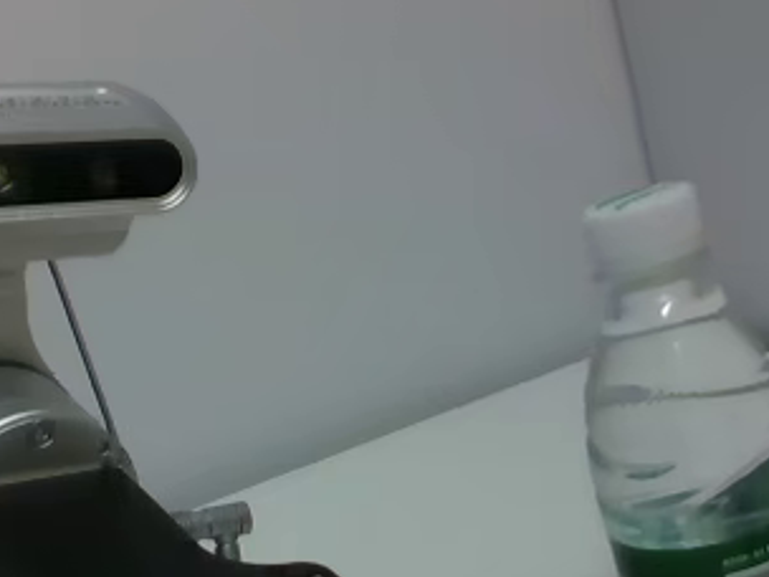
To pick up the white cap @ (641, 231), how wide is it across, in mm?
21mm
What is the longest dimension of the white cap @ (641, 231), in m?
0.031m
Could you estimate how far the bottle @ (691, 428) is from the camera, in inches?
17.1in
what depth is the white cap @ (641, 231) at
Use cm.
42.4cm
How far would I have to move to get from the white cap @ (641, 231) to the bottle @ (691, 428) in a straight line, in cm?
5.7cm
